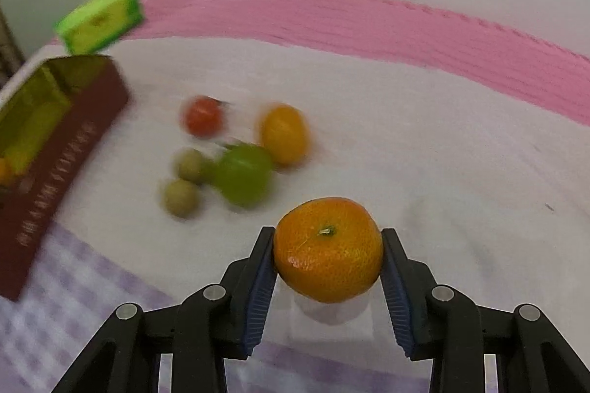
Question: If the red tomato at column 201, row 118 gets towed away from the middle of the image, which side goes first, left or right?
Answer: Left.

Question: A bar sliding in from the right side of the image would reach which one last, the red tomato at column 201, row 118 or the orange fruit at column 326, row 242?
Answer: The red tomato.

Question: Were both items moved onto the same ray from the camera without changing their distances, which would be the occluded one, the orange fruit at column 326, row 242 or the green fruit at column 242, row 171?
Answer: The green fruit.

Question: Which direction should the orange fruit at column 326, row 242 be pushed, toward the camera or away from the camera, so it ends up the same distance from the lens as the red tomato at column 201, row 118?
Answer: Away from the camera.

